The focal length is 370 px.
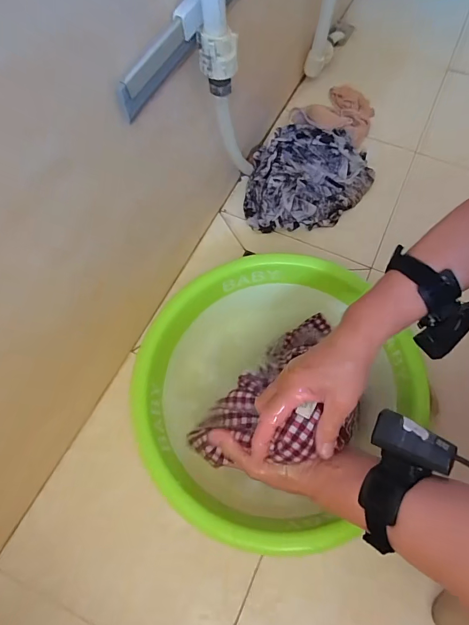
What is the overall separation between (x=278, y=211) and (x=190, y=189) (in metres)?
0.160

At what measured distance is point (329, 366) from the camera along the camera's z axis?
335 millimetres

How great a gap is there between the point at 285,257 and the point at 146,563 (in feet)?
1.416

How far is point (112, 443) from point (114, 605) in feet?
0.609

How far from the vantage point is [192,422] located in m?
0.535

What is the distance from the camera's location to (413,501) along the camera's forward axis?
11.58 inches

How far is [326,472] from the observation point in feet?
1.195

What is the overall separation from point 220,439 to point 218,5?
1.509 feet

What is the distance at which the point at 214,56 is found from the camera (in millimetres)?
418

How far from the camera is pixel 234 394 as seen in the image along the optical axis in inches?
17.25

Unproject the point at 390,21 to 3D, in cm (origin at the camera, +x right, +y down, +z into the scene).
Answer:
(49.0, -91.2, 106.3)

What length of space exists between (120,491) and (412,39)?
1492 millimetres

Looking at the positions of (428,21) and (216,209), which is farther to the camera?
(428,21)

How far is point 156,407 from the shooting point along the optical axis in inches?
18.86

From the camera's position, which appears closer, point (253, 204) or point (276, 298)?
point (276, 298)

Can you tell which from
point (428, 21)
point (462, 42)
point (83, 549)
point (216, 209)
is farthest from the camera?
point (462, 42)

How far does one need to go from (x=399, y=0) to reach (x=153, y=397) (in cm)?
131.0

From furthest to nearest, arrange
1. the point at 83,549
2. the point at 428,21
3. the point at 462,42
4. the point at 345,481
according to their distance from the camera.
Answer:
the point at 462,42 → the point at 428,21 → the point at 83,549 → the point at 345,481

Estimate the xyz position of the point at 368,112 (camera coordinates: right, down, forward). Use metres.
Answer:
(0.293, -0.431, 0.749)

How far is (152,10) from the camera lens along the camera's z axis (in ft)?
1.267

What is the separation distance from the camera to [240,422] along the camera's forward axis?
16.20 inches

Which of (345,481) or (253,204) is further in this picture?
(253,204)

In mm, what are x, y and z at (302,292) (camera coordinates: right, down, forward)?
(111, -34, 575)
